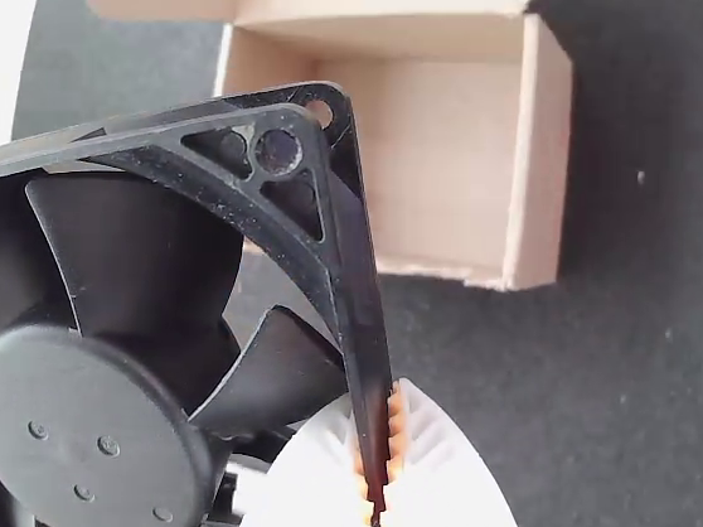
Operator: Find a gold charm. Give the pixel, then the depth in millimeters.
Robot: This image doesn't seem to have a gold charm in it.
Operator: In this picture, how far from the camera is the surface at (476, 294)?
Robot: Roughly 387 millimeters.
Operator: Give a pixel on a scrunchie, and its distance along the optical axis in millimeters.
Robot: I can't answer that: there isn't a scrunchie in the photo.
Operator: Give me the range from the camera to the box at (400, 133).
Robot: Roughly 408 millimeters.
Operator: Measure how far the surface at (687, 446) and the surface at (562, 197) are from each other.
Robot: Roughly 154 millimeters.
